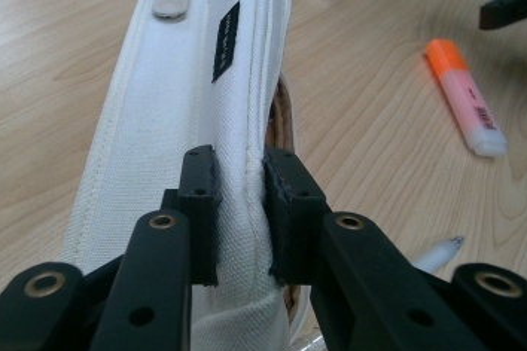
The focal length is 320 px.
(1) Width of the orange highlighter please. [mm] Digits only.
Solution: 23
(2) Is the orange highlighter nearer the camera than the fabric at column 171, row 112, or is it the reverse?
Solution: fabric
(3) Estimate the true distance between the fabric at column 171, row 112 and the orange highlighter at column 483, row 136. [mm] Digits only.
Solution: 233
